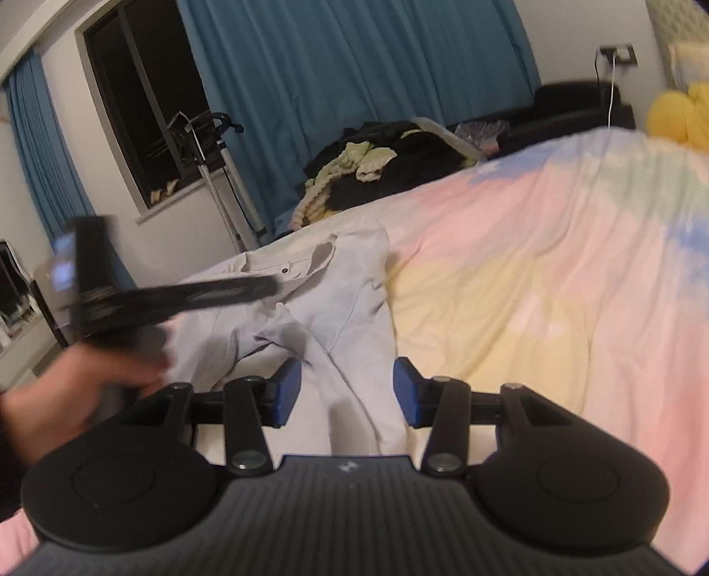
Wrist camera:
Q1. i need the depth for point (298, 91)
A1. roughly 136.3 centimetres

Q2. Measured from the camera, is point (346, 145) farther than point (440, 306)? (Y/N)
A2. Y

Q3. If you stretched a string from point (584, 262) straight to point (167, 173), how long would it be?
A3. roughly 197.4 centimetres

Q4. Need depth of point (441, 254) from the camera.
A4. roughly 39.0 centimetres

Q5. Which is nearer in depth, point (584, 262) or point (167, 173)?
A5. point (584, 262)

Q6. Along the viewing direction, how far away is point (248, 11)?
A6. roughly 111.5 centimetres

